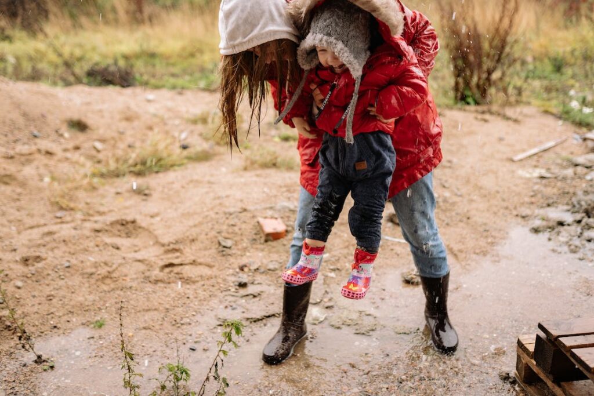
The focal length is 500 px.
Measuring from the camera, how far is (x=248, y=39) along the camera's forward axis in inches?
73.3

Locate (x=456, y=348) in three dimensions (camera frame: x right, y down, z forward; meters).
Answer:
(0.83, 0.78, 2.61)

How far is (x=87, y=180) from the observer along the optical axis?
4383 mm

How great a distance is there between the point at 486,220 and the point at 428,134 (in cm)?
210

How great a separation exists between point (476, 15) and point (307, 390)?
21.1ft

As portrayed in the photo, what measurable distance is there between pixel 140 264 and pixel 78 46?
23.6 ft

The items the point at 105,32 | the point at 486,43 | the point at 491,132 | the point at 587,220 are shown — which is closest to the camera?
the point at 587,220

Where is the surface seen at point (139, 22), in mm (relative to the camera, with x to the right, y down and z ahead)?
(-3286, -3656, 10477)

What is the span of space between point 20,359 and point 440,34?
627 cm

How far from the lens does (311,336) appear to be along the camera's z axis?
2805 millimetres

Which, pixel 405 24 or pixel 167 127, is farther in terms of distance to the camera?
pixel 167 127

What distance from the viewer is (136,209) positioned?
13.5ft

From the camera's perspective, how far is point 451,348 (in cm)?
259

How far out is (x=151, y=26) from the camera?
1042cm

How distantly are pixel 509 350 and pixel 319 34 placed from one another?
1.91 metres

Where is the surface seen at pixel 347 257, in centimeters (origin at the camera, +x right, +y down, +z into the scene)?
(35, 42, 355)

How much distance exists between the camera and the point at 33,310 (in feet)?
9.69

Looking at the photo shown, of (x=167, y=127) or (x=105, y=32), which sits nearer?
(x=167, y=127)

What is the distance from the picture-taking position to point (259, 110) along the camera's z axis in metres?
2.13

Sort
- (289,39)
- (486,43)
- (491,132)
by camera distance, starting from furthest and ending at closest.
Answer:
(486,43) > (491,132) > (289,39)

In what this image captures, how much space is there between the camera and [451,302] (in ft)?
10.0

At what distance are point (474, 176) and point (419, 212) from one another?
2.66 meters

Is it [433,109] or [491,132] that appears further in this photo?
[491,132]
